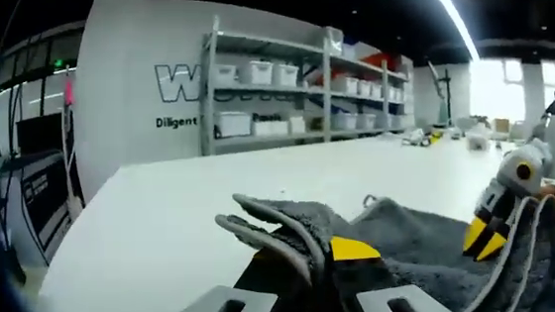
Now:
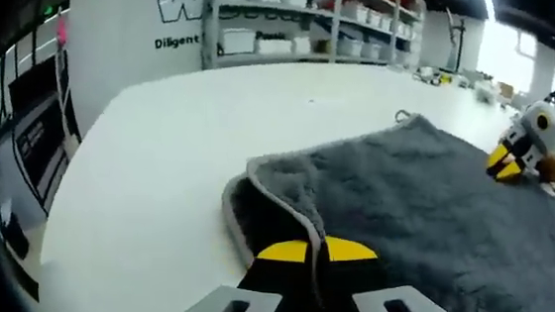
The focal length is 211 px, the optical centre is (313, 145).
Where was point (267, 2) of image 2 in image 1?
[259, 84]
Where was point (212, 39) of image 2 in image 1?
[209, 122]
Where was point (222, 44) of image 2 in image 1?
[219, 126]
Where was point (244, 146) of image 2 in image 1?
[210, 239]
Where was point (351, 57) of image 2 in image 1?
[347, 131]
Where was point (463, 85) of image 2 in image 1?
[456, 137]
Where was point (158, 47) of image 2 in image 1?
[158, 125]
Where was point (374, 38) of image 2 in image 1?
[367, 107]
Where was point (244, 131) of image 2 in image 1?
[213, 225]
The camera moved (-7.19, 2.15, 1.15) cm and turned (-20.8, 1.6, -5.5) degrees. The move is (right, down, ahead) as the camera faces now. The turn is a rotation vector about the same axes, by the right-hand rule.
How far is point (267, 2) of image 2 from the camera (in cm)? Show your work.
Match in image 1: (259, 84)
Lens distortion: too large to triangulate
Depth ~ 167.3 cm
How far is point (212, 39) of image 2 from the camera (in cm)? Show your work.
Match in image 1: (209, 122)
Lens distortion: too large to triangulate
Depth ~ 157.4 cm
